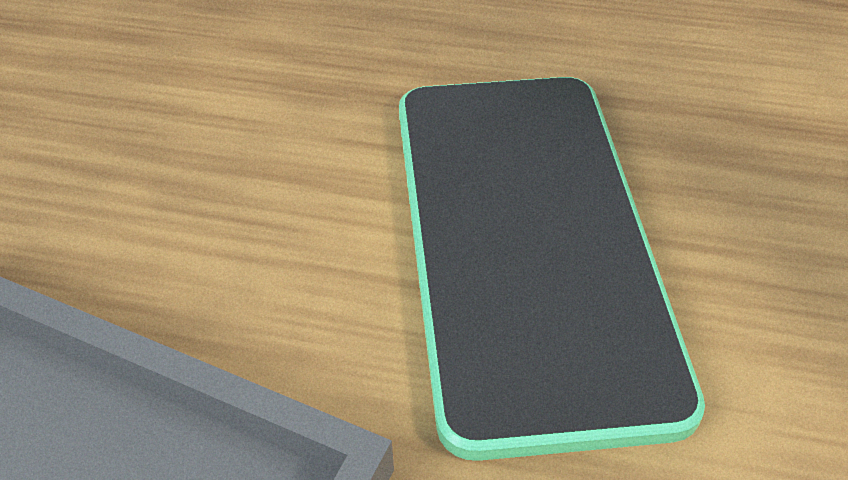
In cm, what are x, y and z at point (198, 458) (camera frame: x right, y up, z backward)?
(-5.6, -5.4, -21.9)

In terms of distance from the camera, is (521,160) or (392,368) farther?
(521,160)

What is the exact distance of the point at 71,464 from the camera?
21.8cm

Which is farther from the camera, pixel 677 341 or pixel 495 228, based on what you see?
pixel 495 228

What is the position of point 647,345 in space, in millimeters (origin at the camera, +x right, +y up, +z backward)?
(59, -28, -234)

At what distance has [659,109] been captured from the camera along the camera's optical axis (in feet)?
1.019

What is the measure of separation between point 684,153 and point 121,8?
22.8 cm

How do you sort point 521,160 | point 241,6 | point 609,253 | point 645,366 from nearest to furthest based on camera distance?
point 645,366 < point 609,253 < point 521,160 < point 241,6

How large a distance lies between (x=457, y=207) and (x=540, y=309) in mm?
45

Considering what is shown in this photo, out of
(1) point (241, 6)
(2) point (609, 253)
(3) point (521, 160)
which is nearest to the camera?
(2) point (609, 253)

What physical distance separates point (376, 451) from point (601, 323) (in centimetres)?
7.3

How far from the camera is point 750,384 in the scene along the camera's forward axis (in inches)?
9.26

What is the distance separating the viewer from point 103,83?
32.3 cm

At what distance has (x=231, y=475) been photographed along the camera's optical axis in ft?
0.708

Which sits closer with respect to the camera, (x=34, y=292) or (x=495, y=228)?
(x=34, y=292)

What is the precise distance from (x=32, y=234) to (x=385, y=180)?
0.366 ft

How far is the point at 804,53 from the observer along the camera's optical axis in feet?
1.087

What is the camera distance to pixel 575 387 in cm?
22.5

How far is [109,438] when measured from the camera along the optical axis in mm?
223

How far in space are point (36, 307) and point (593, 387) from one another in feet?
0.488

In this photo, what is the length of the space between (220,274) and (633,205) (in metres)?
0.127

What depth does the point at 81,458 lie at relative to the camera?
219 millimetres

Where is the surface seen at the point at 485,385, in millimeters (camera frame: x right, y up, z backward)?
(16, -37, -226)
